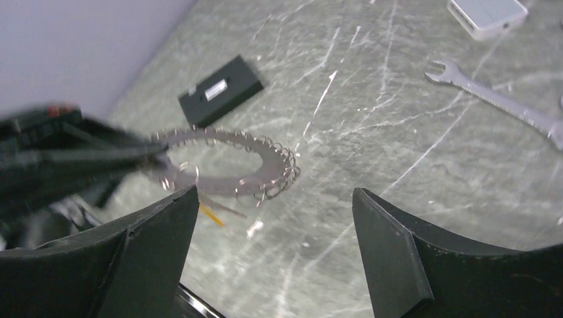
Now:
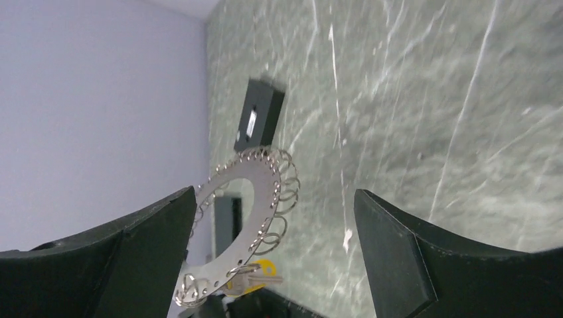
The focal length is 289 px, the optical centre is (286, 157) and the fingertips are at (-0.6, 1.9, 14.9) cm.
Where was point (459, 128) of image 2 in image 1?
[388, 191]
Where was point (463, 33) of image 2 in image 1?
[419, 137]
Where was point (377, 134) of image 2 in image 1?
[328, 164]
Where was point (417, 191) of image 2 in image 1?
[338, 217]
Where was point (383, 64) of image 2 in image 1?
[360, 122]
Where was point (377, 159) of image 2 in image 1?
[318, 181]
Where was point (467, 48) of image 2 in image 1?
[418, 147]
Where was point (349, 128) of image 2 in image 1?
[308, 147]
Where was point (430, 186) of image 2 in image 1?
[348, 218]
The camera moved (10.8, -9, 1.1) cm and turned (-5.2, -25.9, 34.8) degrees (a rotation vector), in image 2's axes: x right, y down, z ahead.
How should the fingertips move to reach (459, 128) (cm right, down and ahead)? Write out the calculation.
In image 1: (388, 191)
Lens distortion: small
With the camera's turn undone = (388, 191) rotated by (5.2, 25.9, -34.8) degrees = (562, 38)
Disparity in x = 562 - 459 = 103 px
Pixels from centre = 562 - 286 = 276 px
Depth = (focal length * move right - pixels from centre * move ahead) / disparity = (289 * 10.8 - 276 * 1.1) / 103 = (3121.2 - 303.6) / 103 = 2817.6 / 103 = 27.4 cm
Right of the camera ~ 16.6 cm
Down from the camera ~ -2.8 cm
Offset = (right, down, depth) - fingertips = (16.6, -2.8, 27.4) - (-0.6, 1.9, 14.9) = (17.2, -4.7, 12.5) cm
Between the fingers? no
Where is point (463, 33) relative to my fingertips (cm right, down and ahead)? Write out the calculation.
In image 1: (419, 137)
Lens distortion: small
With the camera's turn undone = (419, 137) rotated by (5.2, 25.9, -34.8) degrees = (565, -55)
Disparity in x = 565 - 463 = 102 px
Pixels from centre = 565 - 286 = 279 px
Depth = (focal length * move right - pixels from centre * move ahead) / disparity = (289 * 10.8 - 279 * 1.1) / 102 = (3121.2 - 306.9) / 102 = 2814.3 / 102 = 27.6 cm
Right of the camera ~ 17.1 cm
Down from the camera ~ -12.0 cm
Offset = (right, down, depth) - fingertips = (17.1, -12.0, 27.6) - (-0.6, 1.9, 14.9) = (17.7, -13.9, 12.7) cm
Between the fingers? no
